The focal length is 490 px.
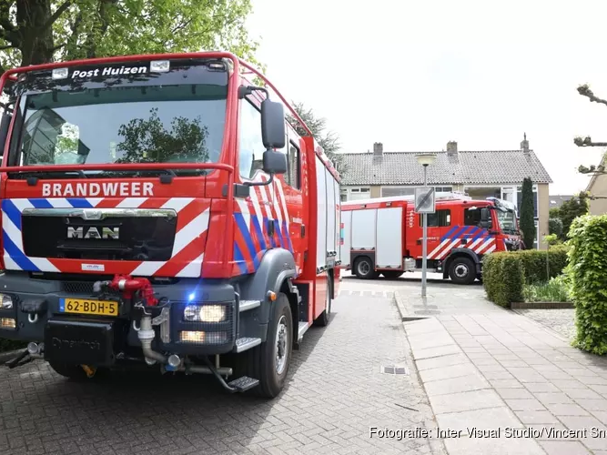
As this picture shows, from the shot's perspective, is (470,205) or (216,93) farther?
(470,205)

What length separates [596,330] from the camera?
558cm

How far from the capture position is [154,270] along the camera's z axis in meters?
3.57

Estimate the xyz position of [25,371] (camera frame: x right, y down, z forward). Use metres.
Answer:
(-2.98, 1.55, 5.25)

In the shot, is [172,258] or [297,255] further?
[297,255]

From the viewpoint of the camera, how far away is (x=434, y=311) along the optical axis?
31.1 ft

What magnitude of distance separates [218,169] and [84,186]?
1058 millimetres

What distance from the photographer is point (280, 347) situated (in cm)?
471

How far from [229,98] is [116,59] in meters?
1.08

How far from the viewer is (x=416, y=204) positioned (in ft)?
38.3

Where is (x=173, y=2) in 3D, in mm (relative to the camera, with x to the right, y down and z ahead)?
(-2831, -4899, 10670)

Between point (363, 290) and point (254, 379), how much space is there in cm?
1083

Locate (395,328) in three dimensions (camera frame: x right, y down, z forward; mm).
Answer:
(1593, 1743, 8526)

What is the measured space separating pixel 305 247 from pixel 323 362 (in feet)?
4.67

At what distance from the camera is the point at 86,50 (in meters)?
9.82

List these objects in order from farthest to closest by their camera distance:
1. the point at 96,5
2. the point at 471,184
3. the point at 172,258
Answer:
the point at 471,184, the point at 96,5, the point at 172,258

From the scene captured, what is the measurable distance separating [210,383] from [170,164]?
8.09 ft

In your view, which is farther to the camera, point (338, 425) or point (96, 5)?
point (96, 5)

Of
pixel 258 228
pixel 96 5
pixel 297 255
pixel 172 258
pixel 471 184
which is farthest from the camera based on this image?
pixel 471 184

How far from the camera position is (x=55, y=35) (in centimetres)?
1242

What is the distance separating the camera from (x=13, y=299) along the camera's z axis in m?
3.78

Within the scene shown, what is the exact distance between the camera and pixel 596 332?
5.58m

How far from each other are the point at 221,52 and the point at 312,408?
3.09 meters
